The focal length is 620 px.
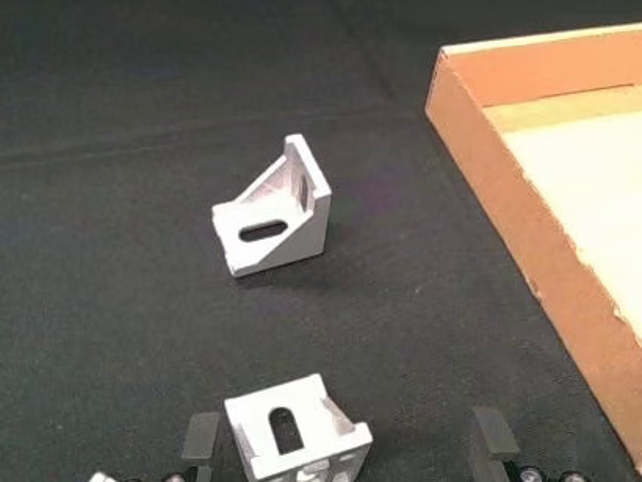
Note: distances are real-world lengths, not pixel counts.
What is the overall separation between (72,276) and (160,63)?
5.65 inches

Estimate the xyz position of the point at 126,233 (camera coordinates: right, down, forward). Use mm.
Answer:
(-85, -3, 265)

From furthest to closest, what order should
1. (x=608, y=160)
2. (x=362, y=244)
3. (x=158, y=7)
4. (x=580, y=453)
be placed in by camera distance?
(x=158, y=7) > (x=608, y=160) > (x=362, y=244) > (x=580, y=453)

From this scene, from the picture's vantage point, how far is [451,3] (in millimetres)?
400

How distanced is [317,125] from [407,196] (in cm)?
6.2

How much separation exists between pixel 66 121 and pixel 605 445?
0.911 ft

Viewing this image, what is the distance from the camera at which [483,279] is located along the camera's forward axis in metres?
0.268

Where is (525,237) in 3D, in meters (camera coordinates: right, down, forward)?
(0.086, -0.002, 0.263)

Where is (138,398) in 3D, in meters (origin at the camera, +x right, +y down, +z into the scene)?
(-0.066, 0.057, 0.222)

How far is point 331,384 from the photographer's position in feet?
0.762

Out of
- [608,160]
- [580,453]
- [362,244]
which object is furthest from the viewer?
[608,160]

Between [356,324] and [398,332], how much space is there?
0.017 m

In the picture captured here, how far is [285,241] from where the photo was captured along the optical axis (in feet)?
0.814

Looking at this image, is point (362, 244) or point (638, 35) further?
point (638, 35)

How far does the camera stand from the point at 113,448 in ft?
0.691

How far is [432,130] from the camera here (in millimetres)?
323

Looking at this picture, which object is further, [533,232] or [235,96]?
[235,96]

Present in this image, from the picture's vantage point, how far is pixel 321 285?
10.15 inches

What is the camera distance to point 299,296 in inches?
9.99

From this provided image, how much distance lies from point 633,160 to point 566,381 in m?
0.142

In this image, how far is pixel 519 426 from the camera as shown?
0.752 feet

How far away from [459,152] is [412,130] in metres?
0.031

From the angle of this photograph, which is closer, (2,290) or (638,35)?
(2,290)
